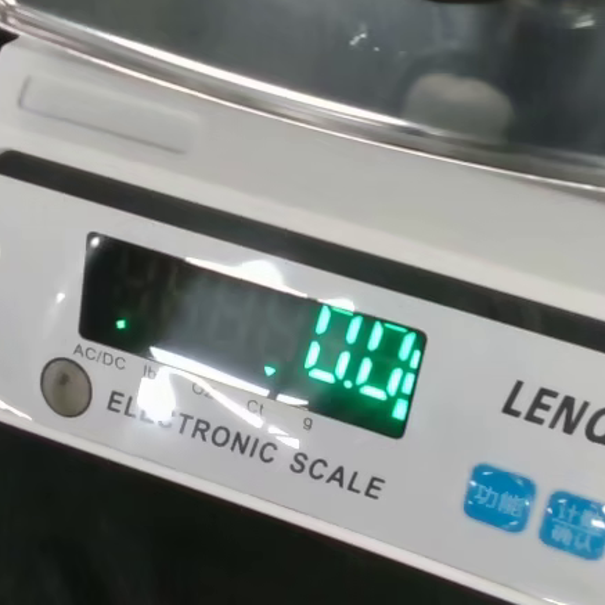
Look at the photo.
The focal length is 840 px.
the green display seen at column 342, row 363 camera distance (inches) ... 7.0
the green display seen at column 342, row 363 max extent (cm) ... 7.5
